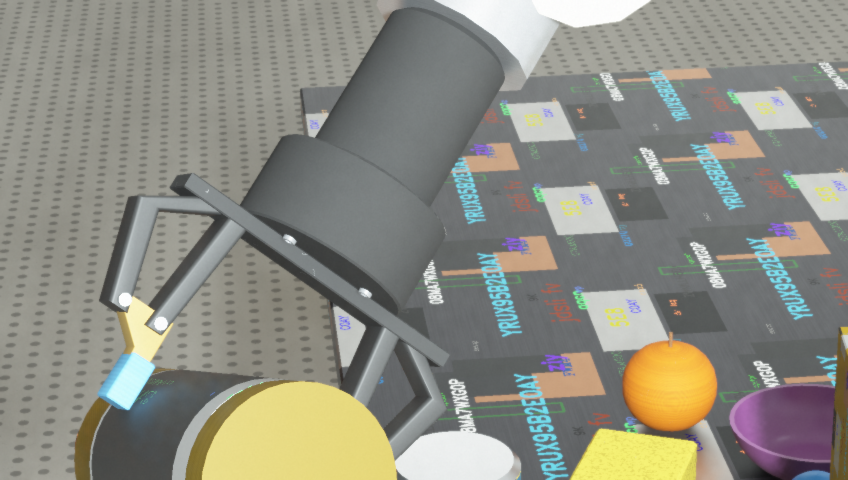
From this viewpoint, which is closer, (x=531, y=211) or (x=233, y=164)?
(x=531, y=211)

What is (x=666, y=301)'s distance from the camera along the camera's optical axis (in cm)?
167.1

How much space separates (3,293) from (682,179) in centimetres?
180.7

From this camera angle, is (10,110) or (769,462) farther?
(10,110)

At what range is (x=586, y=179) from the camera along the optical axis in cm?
190.6

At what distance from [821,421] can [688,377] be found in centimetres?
9.5

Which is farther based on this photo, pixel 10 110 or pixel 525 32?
pixel 10 110

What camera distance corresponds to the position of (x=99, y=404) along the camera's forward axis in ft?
2.563

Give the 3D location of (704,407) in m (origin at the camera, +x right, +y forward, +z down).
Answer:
(0.185, 1.458, 0.110)

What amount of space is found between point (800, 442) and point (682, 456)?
11.7cm

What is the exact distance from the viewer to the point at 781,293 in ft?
5.515

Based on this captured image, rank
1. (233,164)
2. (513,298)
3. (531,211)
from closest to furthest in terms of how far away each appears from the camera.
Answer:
(513,298), (531,211), (233,164)

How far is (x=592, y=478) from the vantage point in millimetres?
1351

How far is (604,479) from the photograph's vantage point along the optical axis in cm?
135.0

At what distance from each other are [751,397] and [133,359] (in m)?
0.773

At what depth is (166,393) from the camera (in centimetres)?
73.4

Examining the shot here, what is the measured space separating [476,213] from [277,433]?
1172 mm

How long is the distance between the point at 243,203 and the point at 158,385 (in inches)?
2.84

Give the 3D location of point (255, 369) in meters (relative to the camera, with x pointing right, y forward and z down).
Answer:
(-0.244, 3.209, 0.187)

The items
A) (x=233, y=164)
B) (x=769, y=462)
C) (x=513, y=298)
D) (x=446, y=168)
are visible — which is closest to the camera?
(x=446, y=168)

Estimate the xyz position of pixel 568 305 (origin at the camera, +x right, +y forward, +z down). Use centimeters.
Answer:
(10.9, 166.8, 4.9)

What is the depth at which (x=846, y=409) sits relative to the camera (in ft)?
3.870

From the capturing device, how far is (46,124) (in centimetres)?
419.0
